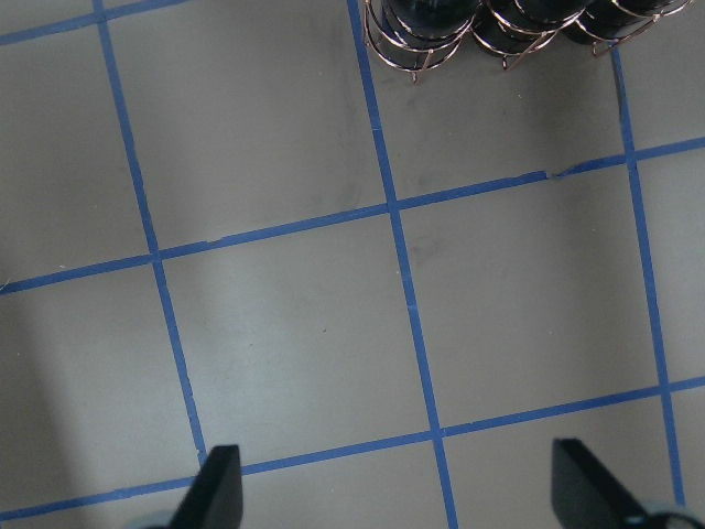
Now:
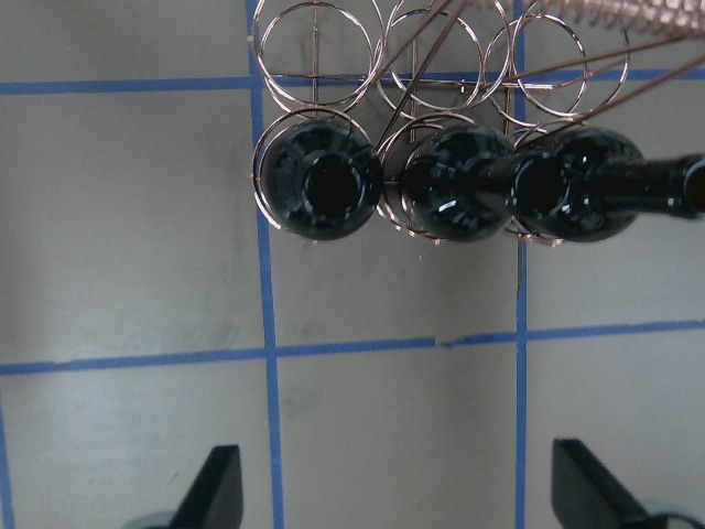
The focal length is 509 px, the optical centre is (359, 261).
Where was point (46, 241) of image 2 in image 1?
[188, 134]
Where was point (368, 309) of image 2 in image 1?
[477, 152]
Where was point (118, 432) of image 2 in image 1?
[269, 298]
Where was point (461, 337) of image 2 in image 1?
[570, 167]
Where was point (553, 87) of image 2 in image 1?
out of view
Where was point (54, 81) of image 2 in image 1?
out of view
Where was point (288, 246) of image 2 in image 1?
[394, 105]
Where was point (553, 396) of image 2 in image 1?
[672, 212]
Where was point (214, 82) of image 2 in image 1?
out of view
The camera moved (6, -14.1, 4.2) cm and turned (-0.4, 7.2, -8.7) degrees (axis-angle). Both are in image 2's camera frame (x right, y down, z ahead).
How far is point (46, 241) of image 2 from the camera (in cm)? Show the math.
Same point in image 1: (188, 134)
Lens distortion: small
Without the rotation = (188, 134) rotated by (0.4, -7.2, 8.7) degrees = (136, 93)
Parallax in y = 93 - 241 = -148 px
Pixels from centre = 93 - 261 = -168 px
Depth = (focal length * move down - pixels from centre * move ahead) / parallax = (509 * (-14.1) - (-168) * 4.2) / (-148) = (-7176.9 - (-705.6)) / (-148) = -6471.3 / (-148) = 43.7 cm
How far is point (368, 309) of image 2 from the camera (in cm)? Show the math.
Same point in image 1: (477, 152)
Lens distortion: small
Without the rotation = (477, 152) rotated by (0.4, -7.2, 8.7) degrees = (426, 165)
Parallax in y = 165 - 309 = -144 px
Pixels from centre = 165 - 261 = -96 px
Depth = (focal length * move down - pixels from centre * move ahead) / parallax = (509 * (-14.1) - (-96) * 4.2) / (-144) = (-7176.9 - (-403.2)) / (-144) = -6773.7 / (-144) = 47.0 cm
